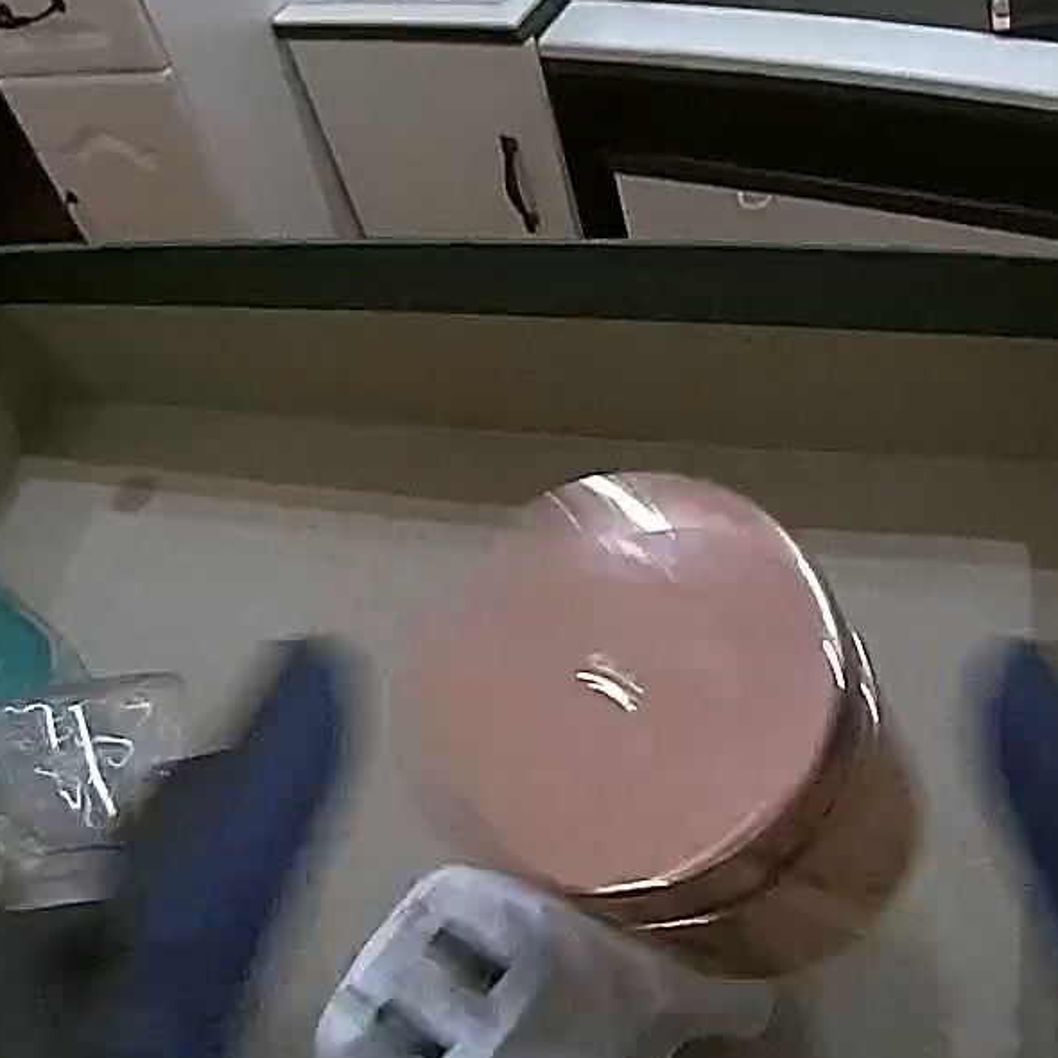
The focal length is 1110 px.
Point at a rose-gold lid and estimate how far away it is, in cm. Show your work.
Pixel: (624, 698)
Edges: (485, 848), (779, 526)
Apparent span = sqrt((779 - 485)^2 + (848 - 526)^2) = 436 px
Real span: about 4.1 cm
Distance from the camera = focal length * real span / apparent span = 1110 * 4.1 / 436 = 10.4 cm
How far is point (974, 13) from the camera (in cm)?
91.3
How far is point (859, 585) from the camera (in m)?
0.207
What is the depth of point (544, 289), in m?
0.214
